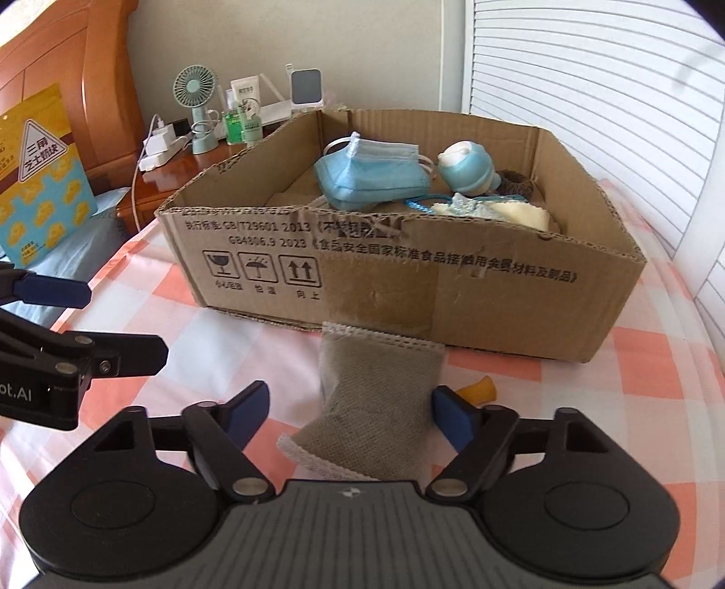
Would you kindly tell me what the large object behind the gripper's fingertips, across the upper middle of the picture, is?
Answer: It is an open cardboard box.
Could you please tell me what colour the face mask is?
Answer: The face mask is light blue.
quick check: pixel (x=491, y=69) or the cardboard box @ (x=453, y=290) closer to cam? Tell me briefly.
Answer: Should be the cardboard box @ (x=453, y=290).
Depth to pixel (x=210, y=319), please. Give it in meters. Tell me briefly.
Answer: Roughly 0.205 m from the viewpoint.
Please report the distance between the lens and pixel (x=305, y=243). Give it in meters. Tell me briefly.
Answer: Somewhere near 0.148 m.
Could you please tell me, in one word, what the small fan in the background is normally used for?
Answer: Cooling
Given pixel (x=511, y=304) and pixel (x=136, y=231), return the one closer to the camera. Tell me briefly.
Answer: Looks like pixel (x=511, y=304).
